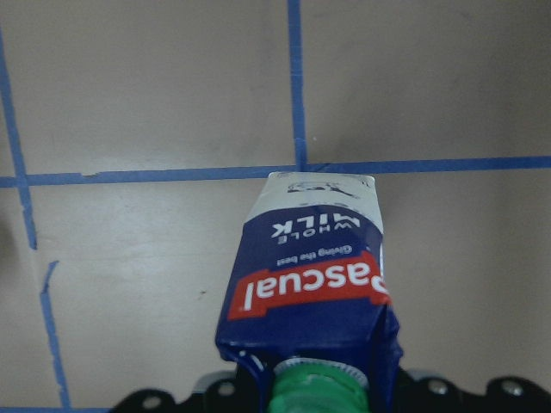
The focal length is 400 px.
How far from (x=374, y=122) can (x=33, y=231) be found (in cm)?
31.6

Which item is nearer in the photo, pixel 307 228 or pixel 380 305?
pixel 380 305

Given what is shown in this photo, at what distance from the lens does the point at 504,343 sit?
0.364m

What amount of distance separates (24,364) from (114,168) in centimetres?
22.7

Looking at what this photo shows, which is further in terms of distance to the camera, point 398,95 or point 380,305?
point 398,95

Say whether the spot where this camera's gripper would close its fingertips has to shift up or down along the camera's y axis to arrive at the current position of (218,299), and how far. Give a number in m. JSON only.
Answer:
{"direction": "down", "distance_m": 0.028}

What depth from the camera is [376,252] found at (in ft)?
0.497

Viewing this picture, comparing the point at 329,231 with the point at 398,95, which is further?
the point at 398,95

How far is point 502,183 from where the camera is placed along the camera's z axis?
329mm

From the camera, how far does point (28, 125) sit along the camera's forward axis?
0.335 metres

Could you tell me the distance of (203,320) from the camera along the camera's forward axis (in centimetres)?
37.2

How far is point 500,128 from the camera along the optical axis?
31.9cm

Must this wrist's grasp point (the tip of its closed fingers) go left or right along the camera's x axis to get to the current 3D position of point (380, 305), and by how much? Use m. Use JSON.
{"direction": "right", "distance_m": 0.019}

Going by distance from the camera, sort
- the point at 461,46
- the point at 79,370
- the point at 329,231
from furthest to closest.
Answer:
the point at 79,370
the point at 461,46
the point at 329,231

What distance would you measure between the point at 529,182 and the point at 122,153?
1.119 ft

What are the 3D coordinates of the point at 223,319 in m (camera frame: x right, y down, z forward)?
(-0.018, 0.037, 0.128)

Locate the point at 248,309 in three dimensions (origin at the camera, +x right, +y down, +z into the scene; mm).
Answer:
(-10, 34, 128)

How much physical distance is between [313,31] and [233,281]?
0.770 feet

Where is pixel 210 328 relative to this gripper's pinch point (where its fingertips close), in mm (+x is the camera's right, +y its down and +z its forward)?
(-77, 57, 214)

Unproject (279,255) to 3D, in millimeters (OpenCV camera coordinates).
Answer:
(0, 19, 147)

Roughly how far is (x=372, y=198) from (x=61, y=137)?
0.888 ft

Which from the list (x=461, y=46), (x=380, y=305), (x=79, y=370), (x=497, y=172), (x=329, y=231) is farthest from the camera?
(x=79, y=370)

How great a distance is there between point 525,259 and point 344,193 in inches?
9.21

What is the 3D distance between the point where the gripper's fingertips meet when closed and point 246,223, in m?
0.063

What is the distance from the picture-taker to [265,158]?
1.093ft

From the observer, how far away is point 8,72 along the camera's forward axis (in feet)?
1.068

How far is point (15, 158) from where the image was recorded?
0.343 metres
